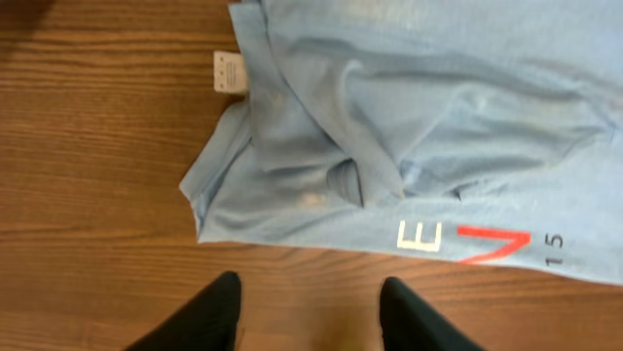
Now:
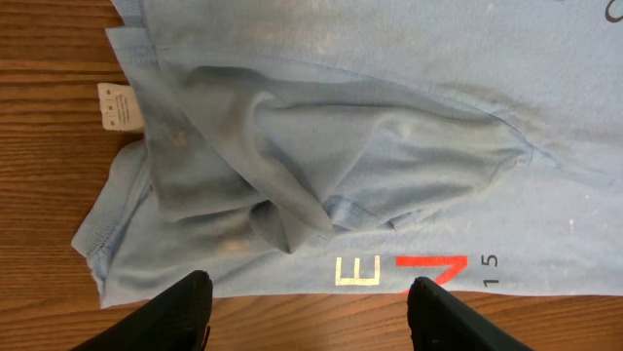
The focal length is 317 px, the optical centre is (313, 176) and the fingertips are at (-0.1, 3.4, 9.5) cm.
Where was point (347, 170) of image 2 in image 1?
[422, 135]
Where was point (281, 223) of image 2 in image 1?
[359, 180]
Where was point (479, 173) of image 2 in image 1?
[553, 148]
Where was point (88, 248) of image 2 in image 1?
[191, 191]
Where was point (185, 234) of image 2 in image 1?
[272, 185]
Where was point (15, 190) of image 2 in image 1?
[142, 138]
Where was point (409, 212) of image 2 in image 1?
[477, 180]
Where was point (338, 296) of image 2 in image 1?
[398, 258]
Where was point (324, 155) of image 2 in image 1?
[403, 120]
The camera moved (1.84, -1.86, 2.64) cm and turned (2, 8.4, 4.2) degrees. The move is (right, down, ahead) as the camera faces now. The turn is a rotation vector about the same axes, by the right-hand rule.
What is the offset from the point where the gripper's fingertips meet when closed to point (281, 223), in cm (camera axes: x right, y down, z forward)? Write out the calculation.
Same point in image 1: (359, 180)
Lens distortion: small
With the camera's turn undone = (359, 180) rotated by (-2, -8.4, -4.2) degrees = (313, 189)
Parallax in y = 189 − 223 = -34 px
Pixels from centre = 189 − 176 = 13 px
Depth = (focal length × move down − pixels from centre × move ahead) / parallax = (317 × (-1.86) − 13 × 2.64) / (-34) = (-589.62 − 34.32) / (-34) = -623.94 / (-34) = 18.4 cm
Right of the camera = (x − centre x) × depth / focal length = (281 − 313) × 18.4 / 317 = -1.9 cm
Down from the camera = (y − centre y) × depth / focal length = (223 − 176) × 18.4 / 317 = 2.7 cm
Offset = (right, down, depth) − fingertips = (-1.9, 2.7, 18.4) − (-0.1, 3.4, 9.5) = (-1.8, -0.7, 8.9) cm
Is that point where the fingertips would close? no
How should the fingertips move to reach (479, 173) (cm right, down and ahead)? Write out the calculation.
Same point in image 1: (553, 148)
Lens distortion: small
With the camera's turn undone = (553, 148) rotated by (-2, -8.4, -4.2) degrees = (484, 147)
Parallax in y = 147 − 173 = -26 px
Pixels from centre = 147 − 176 = -29 px
Depth = (focal length × move down − pixels from centre × move ahead) / parallax = (317 × (-1.86) − (-29) × 2.64) / (-26) = (-589.62 − (-76.56)) / (-26) = -513.06 / (-26) = 19.7 cm
Right of the camera = (x − centre x) × depth / focal length = (479 − 313) × 19.7 / 317 = 10.3 cm
Down from the camera = (y − centre y) × depth / focal length = (173 − 176) × 19.7 / 317 = -0.2 cm
Offset = (right, down, depth) − fingertips = (10.3, -0.2, 19.7) − (-0.1, 3.4, 9.5) = (10.4, -3.6, 10.2) cm
Is that point where the fingertips would close? no
